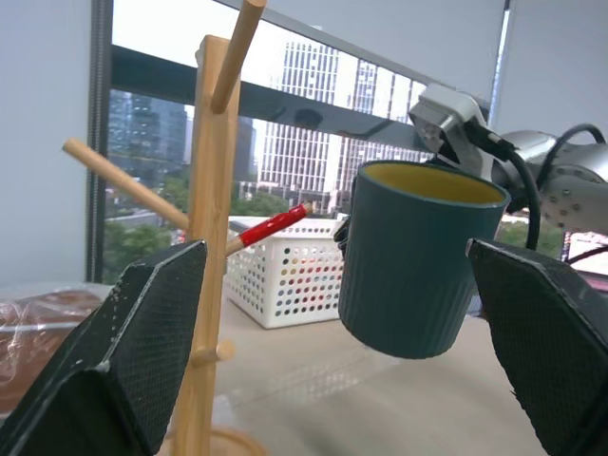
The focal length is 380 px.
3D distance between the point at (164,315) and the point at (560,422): 0.07 meters
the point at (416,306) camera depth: 0.20 meters
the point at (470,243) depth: 0.10 meters
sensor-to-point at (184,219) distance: 0.20 meters
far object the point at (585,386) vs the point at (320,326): the point at (320,326)
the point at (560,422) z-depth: 0.06 meters
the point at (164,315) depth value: 0.07 meters
